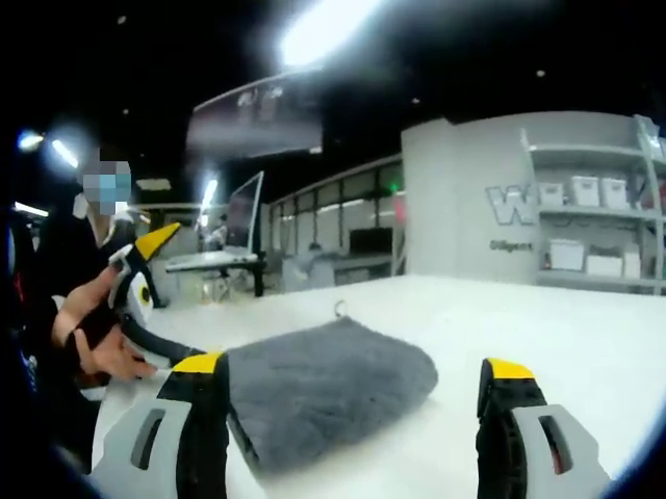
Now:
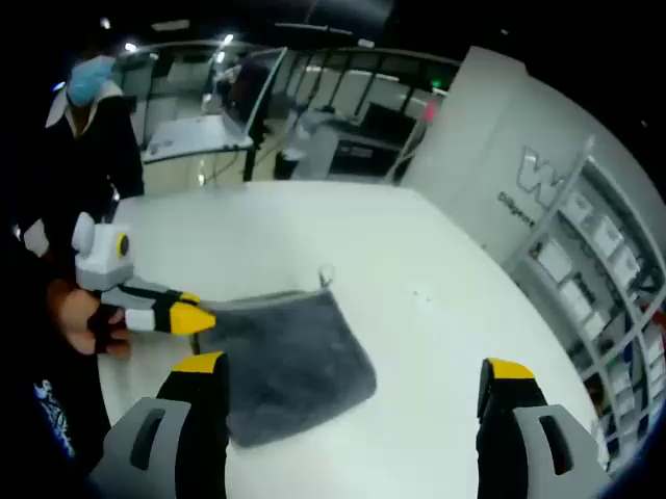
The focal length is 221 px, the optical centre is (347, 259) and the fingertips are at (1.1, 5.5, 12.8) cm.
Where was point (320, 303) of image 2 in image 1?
[340, 326]
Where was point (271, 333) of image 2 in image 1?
[292, 350]
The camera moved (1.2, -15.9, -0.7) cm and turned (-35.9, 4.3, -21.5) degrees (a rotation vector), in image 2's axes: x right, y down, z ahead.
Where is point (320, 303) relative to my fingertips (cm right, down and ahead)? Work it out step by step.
In image 1: (340, 326)
Lens distortion: small
Corrected for the turn = (340, 326) rotated by (35.9, -4.3, 21.5) degrees = (325, 175)
Disparity in y = 175 - 303 = -128 px
Pixels from centre = 175 - 259 = -84 px
Depth = (focal length · move down - pixels from centre · move ahead) / disparity = (221 · (-15.9) - (-84) · (-0.7)) / (-128) = (-3513.9 - 58.8) / (-128) = -3572.7 / (-128) = 27.9 cm
Right of the camera ≈ -3.5 cm
Down from the camera ≈ 5.8 cm
From the fingertips = (right, down, depth) - fingertips = (-3.5, 5.8, 27.9) - (1.1, 5.5, 12.8) = (-4.6, 0.3, 15.1) cm
Between the fingers? no
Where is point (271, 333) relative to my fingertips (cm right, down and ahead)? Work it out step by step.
In image 1: (292, 350)
Lens distortion: small
Corrected for the turn = (292, 350) rotated by (35.9, -4.3, 21.5) degrees = (272, 179)
Disparity in y = 179 - 333 = -154 px
Pixels from centre = 179 - 259 = -80 px
Depth = (focal length · move down - pixels from centre · move ahead) / disparity = (221 · (-15.9) - (-80) · (-0.7)) / (-154) = (-3513.9 - 56) / (-154) = -3569.9 / (-154) = 23.2 cm
Right of the camera ≈ -8.8 cm
Down from the camera ≈ 8.5 cm
From the fingertips = (right, down, depth) - fingertips = (-8.8, 8.5, 23.2) - (1.1, 5.5, 12.8) = (-9.9, 3.0, 10.4) cm
Between the fingers? no
